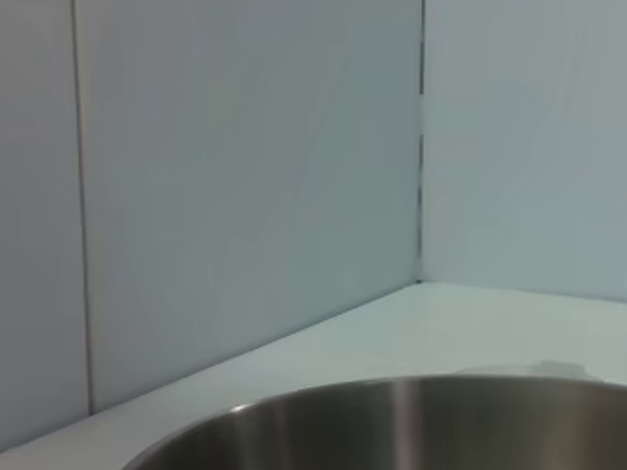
[INFO] the point at (397, 363) depth value: 28.8 inches.
[INFO] distance from camera to the point at (85, 16): 24.1 inches.
[INFO] true distance the point at (56, 423) to the point at (436, 465): 11.2 inches.
[INFO] camera proximity the point at (436, 465) vs the point at (507, 240): The point at (436, 465).
